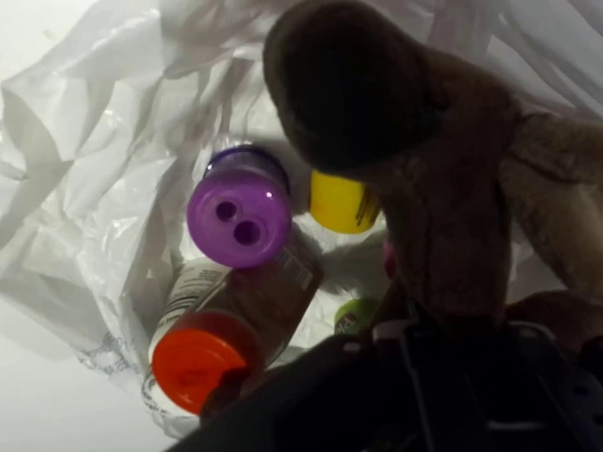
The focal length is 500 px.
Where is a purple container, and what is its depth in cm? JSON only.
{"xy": [238, 210], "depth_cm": 21.4}
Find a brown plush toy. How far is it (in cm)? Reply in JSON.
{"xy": [404, 120], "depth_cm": 10.4}
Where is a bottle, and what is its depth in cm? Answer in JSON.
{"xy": [229, 334], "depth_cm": 19.3}
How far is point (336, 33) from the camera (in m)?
0.095
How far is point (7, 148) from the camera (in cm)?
18.6
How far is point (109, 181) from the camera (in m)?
0.217
